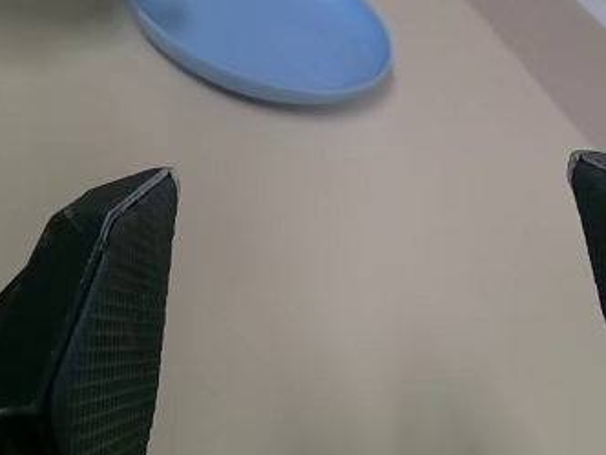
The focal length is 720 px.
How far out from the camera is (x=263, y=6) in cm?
49.5

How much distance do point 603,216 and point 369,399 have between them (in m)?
0.223

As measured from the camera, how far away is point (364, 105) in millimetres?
466

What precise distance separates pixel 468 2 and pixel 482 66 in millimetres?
118

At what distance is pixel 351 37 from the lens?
19.77 inches

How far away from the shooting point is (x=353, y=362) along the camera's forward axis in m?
0.313

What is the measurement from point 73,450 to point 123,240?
0.023m

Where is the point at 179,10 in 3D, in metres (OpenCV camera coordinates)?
(-0.078, -0.138, 0.445)

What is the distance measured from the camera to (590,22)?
731 millimetres

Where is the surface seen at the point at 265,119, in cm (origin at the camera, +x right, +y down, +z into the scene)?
(-2.1, -6.3, 41.4)

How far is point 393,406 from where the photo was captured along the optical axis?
0.306 metres

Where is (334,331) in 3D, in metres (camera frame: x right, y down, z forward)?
(0.014, 0.044, 0.321)

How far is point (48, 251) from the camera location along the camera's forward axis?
0.073 meters

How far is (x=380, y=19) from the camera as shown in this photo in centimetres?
51.2

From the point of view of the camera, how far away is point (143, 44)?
416mm
